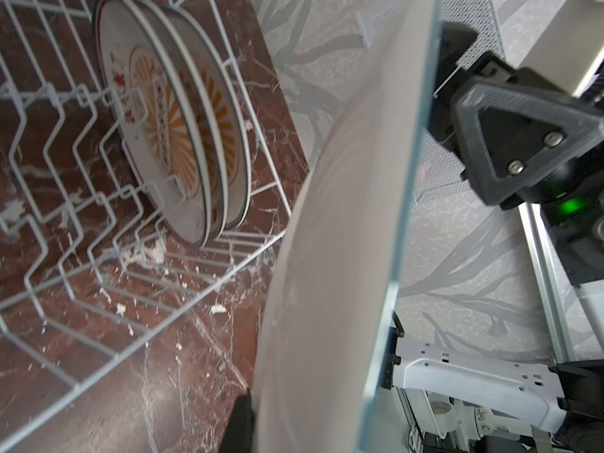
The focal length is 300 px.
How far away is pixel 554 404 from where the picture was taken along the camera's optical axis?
399mm

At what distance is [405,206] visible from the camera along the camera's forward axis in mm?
58

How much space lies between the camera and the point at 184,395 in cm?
32.6

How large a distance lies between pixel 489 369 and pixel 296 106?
2.066ft

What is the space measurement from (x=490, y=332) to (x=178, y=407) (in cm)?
71.0

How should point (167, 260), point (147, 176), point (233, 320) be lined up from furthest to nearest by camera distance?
point (233, 320)
point (167, 260)
point (147, 176)

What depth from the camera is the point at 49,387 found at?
0.735ft

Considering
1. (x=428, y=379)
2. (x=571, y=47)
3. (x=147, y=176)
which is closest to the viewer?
(x=571, y=47)

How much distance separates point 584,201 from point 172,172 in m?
0.362

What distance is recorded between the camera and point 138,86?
267 millimetres

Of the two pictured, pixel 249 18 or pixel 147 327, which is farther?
pixel 249 18

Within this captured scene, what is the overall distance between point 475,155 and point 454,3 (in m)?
0.514

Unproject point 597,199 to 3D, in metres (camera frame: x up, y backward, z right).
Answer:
(0.020, -0.279, 0.238)

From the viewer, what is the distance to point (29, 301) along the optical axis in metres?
0.227

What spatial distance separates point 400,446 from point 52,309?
29.2 cm

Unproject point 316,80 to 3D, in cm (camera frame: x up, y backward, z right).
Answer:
(31.7, -73.2, 3.0)

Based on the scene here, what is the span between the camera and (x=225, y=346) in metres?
0.395

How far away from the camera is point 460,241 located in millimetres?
713

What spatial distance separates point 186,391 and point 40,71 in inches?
13.60

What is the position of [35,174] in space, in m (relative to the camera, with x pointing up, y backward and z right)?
(0.044, -0.252, -0.244)

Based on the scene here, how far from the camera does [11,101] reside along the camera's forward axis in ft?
0.819

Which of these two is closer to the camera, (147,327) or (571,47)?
(571,47)

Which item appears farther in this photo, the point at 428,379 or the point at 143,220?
the point at 428,379
